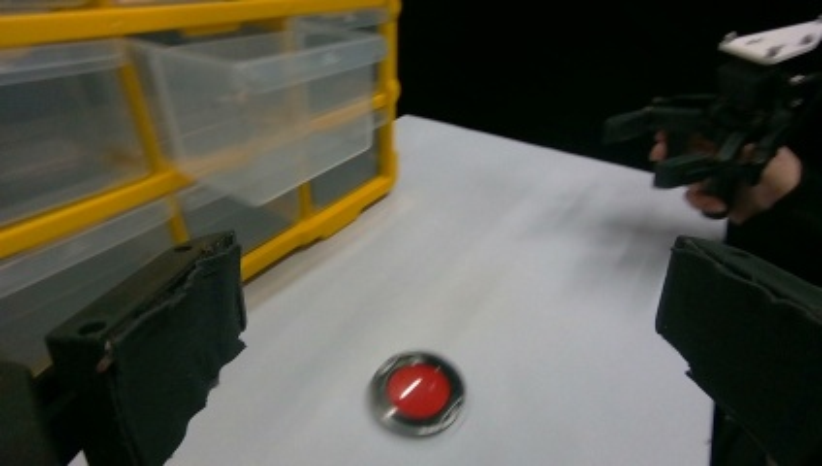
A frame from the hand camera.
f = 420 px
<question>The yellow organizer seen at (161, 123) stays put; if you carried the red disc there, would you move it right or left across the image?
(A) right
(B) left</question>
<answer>B</answer>
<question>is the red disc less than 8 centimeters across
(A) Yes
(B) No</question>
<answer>A</answer>
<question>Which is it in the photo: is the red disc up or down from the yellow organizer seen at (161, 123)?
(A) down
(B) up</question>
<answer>A</answer>
